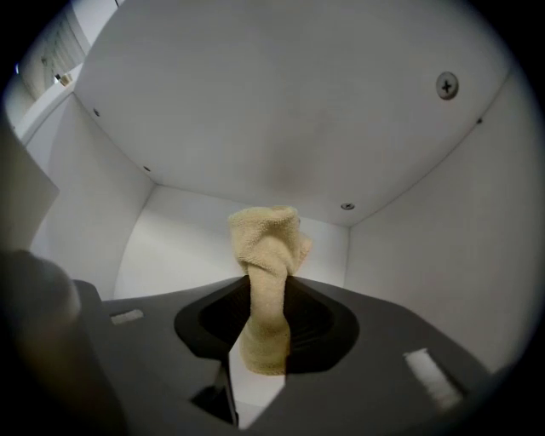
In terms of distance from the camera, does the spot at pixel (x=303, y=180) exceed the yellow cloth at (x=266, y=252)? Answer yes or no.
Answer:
yes
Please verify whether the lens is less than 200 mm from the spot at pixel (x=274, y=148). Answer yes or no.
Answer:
yes
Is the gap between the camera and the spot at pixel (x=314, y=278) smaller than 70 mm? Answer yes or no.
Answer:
no
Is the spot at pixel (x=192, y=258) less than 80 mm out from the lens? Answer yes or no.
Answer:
no
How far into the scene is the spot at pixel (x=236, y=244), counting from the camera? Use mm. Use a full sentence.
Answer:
In this image, the depth of the spot at pixel (x=236, y=244) is roughly 96 mm.
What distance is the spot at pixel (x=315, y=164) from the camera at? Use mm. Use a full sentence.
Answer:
Seen from the camera, the spot at pixel (x=315, y=164) lies at a depth of 95 mm.
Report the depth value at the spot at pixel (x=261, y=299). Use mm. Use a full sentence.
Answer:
The spot at pixel (x=261, y=299) has a depth from the camera of 90 mm.
